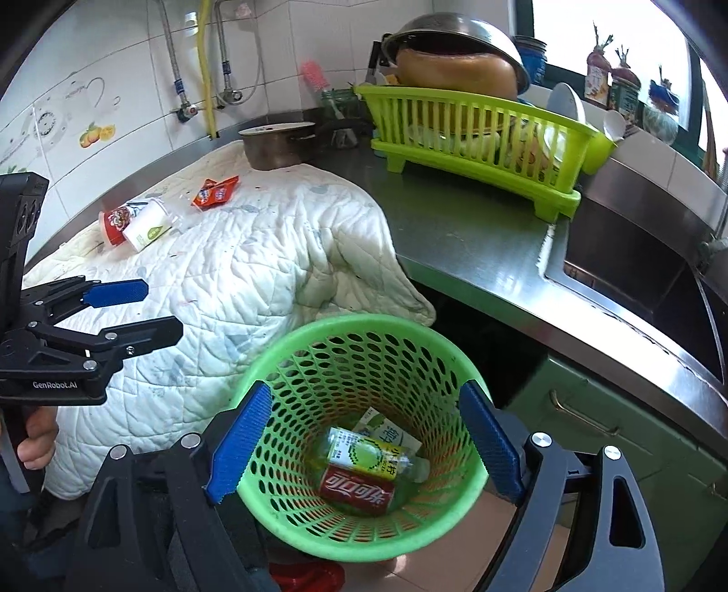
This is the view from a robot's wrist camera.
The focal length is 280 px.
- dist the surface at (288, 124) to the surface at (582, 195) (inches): 29.8
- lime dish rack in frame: Y
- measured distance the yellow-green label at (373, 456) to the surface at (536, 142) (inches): 19.9
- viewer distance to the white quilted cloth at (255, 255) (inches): 12.6
